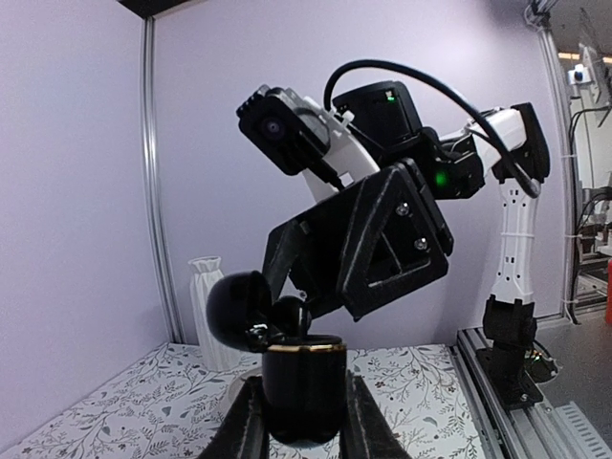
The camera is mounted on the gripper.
Input: What's the z-distance of pixel (x=364, y=56) from the camera? No need to be exact. Reply in plain English.
Output: Roughly 66 cm from the viewpoint.
Input: More than 50 cm between the camera and pixel (x=109, y=86)? True or false?
Output: True.
Input: Depth reading at pixel (x=405, y=440)? No need to be exact. Reply in plain English.
Output: Looks like 37 cm.
Input: Is pixel (x=232, y=175) at a shallower depth than pixel (x=513, y=410)? True or false?
Output: False.
Input: Tell me the distance between the camera and pixel (x=309, y=11). No need to be exact. Reply in plain English.
Output: 67 cm.
Input: How far is pixel (x=238, y=21) from where the picture was taken? No need to be exact. Reply in plain English.
Output: 72 cm, roughly.
Input: Could you tell me how far apart pixel (x=309, y=11) and pixel (x=232, y=175) really are? No need to be exact. Reply in plain English.
Output: About 44 cm.
